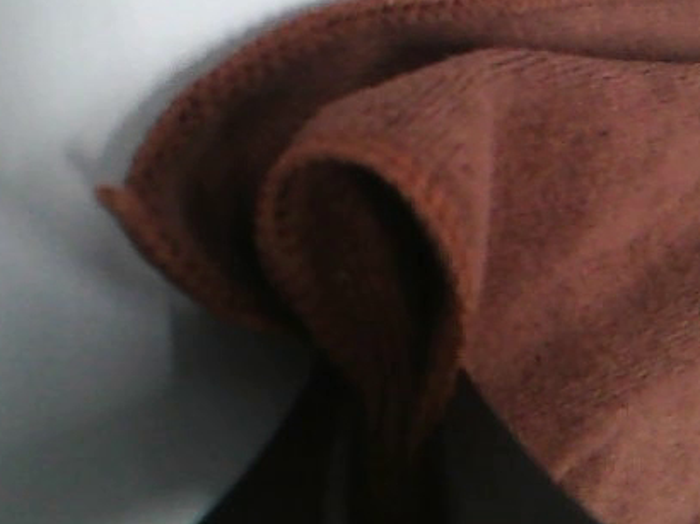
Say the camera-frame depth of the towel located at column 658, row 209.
Approx. 158 mm.

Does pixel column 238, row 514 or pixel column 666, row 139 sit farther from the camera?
Pixel column 666, row 139.

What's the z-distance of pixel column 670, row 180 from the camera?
Approx. 158 mm.

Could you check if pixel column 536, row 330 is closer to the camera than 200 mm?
Yes.

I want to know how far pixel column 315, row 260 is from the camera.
Approx. 107 mm.

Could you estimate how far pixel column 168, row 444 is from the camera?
Approx. 112 mm.

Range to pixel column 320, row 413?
Approx. 98 mm.

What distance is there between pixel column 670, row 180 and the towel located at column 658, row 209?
Approx. 6 mm.

